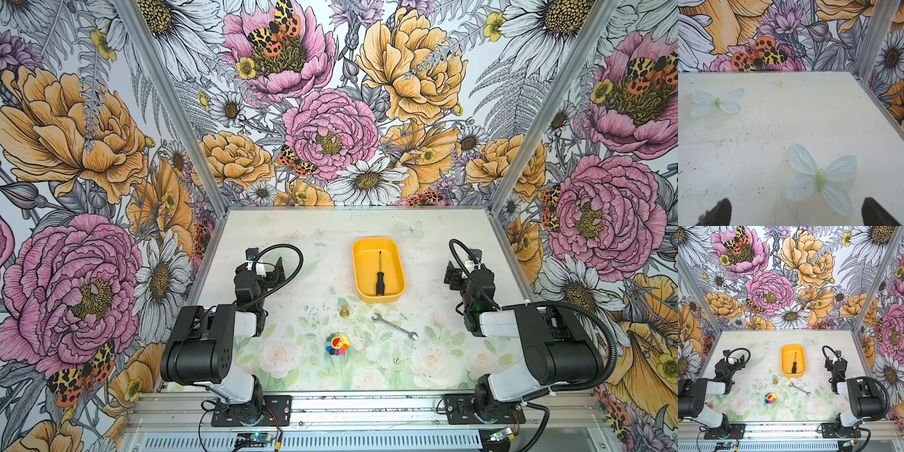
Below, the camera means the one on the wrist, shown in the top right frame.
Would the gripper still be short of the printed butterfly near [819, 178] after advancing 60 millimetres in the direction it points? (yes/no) yes
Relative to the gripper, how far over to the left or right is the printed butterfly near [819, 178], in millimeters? 31 millimetres to the right
